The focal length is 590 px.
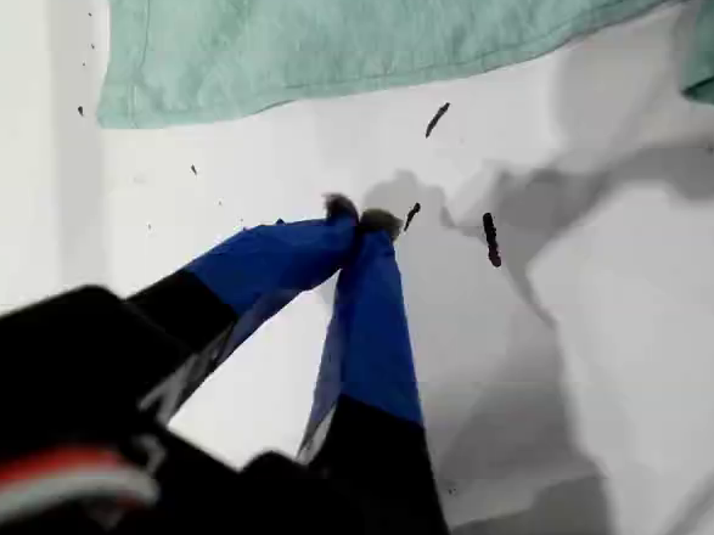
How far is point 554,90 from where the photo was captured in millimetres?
143

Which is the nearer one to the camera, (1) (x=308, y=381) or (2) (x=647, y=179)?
(2) (x=647, y=179)

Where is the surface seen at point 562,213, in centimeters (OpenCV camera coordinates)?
(5.0, -1.3, 14.7)

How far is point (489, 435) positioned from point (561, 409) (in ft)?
0.070

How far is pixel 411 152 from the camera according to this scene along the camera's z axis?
162 millimetres

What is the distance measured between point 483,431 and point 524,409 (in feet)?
0.045

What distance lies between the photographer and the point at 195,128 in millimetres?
195

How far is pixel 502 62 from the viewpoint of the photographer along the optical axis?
14.6cm

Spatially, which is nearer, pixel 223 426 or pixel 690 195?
pixel 690 195

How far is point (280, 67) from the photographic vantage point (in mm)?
176

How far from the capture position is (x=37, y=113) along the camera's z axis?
0.760 feet

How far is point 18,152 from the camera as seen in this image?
0.789ft

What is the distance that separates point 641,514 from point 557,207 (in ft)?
0.258

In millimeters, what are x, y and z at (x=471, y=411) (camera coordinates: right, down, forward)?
(32, 40, 166)

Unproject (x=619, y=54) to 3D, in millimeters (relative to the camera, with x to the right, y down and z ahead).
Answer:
(59, -48, 136)

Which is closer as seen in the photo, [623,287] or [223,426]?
[623,287]

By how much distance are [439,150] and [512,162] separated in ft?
0.064

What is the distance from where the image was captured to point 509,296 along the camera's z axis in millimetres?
156

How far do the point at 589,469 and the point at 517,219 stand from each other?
66 millimetres

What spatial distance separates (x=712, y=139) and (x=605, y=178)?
22mm

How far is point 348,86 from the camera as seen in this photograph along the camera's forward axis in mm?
167
